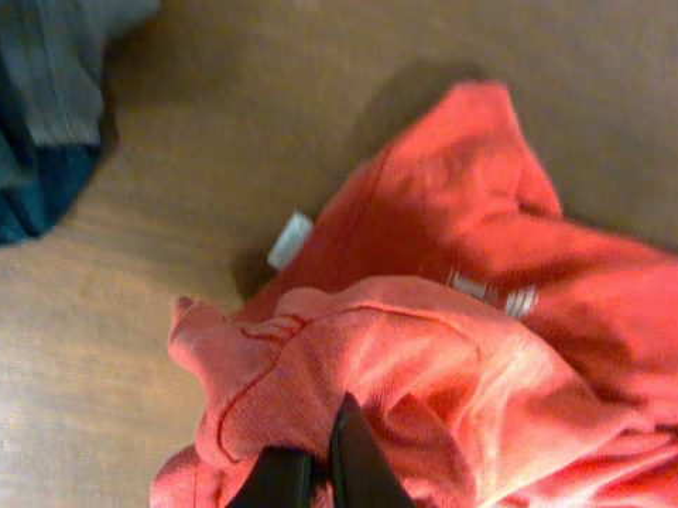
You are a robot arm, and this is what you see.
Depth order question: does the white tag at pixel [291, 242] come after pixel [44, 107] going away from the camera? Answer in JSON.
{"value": true}
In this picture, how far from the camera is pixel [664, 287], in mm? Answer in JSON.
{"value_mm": 316}
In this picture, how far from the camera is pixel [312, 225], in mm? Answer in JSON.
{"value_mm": 280}
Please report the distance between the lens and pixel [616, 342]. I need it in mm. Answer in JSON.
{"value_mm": 308}
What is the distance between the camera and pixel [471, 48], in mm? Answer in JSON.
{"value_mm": 294}
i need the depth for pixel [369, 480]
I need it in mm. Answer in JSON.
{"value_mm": 60}
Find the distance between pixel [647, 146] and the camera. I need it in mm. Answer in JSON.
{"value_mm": 325}
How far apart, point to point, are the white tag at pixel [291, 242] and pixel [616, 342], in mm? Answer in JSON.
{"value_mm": 226}
